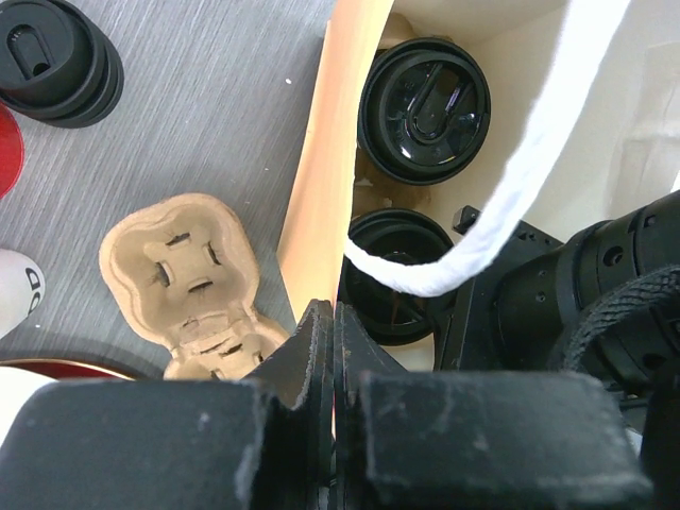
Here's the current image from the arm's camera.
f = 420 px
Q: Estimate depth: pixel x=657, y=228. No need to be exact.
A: About 4 inches
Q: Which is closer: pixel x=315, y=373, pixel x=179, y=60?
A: Pixel x=315, y=373
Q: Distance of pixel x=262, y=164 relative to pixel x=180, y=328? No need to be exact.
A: About 6 inches
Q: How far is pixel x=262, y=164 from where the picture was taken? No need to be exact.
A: About 15 inches
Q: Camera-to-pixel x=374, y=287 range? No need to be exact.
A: About 10 inches
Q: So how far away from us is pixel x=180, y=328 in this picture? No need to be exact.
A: About 13 inches
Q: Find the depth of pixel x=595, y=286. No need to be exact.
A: About 5 inches
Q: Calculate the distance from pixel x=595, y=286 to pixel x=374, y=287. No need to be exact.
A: About 6 inches
